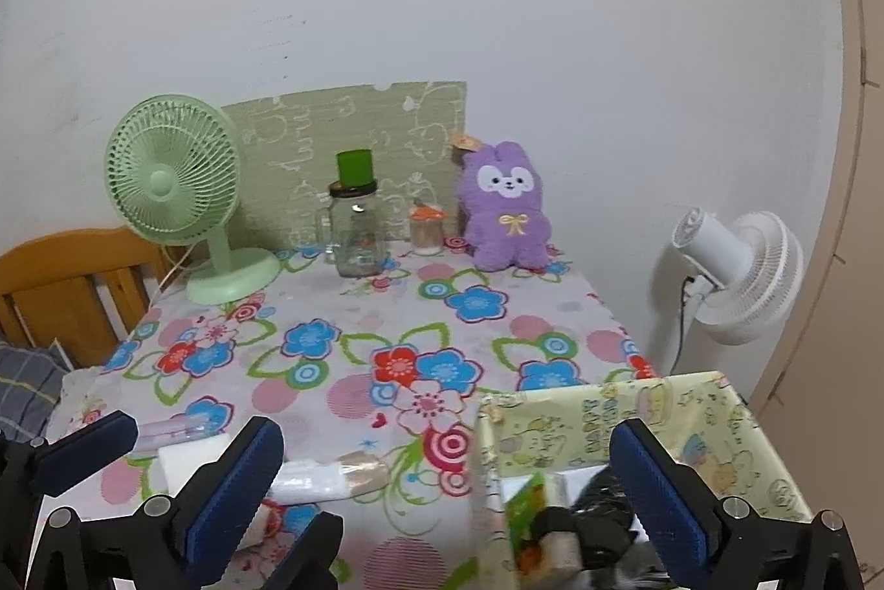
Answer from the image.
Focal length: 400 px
(1) For the white fan to end up at the purple plush, does it shift right or left?
Solution: left
(2) Considering only width, is the purple plush too wide to pass between fingers opened to 6 inches? Reply YES or NO.
Solution: NO
